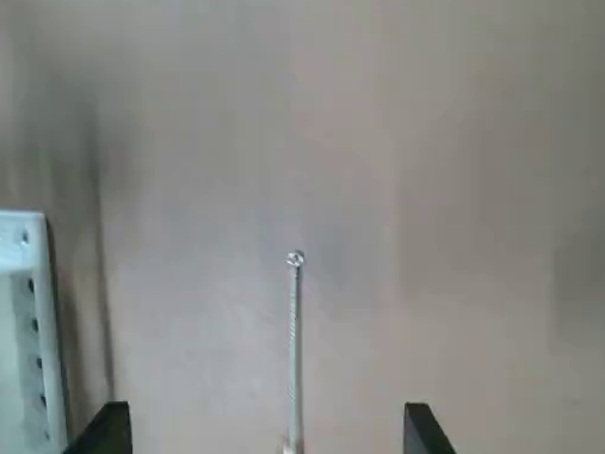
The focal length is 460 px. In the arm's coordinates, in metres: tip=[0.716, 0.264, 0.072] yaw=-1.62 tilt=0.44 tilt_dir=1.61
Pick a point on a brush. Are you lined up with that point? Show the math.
Brush: at (292, 353)
Where the gripper would land: (342, 339)
Offset right in the image ≈ -0.026 m
Offset up in the image ≈ -0.011 m
Image right, in the arm's axes = (cos(yaw), sin(yaw)) = (cos(-1.62), sin(-1.62)) = (-0.049, -0.999)
Image up, in the arm's axes = (-sin(yaw), cos(yaw)) = (0.999, -0.049)
Move = offset right · image right + offset up · image up = -0.026 · (-0.049, -0.999) + (-0.011) · (0.999, -0.049) = (-0.010, 0.027) m
New position = tip + move = (0.716, 0.264) + (-0.010, 0.027) = (0.706, 0.291) m
Distance to move = √((-0.010)² + 0.027²) = 0.029 m
Lined up (within 0.02 m)? 0.029 ≥ 0.02, so no
